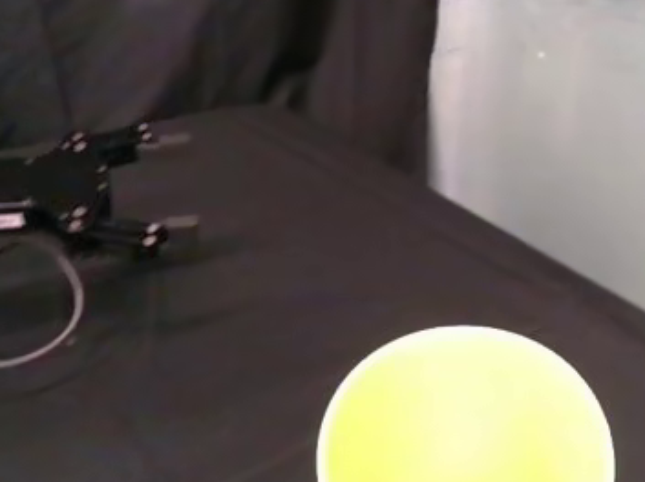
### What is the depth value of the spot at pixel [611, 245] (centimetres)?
About 87.1cm from the camera.

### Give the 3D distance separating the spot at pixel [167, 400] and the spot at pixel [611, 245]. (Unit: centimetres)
Approximately 62.1cm.

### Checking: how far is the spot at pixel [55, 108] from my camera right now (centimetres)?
Its depth is about 88.8cm.

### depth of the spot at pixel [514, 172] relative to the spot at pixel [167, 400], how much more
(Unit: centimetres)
Around 54.4cm deeper.

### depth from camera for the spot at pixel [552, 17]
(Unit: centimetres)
It's 86.6cm away.

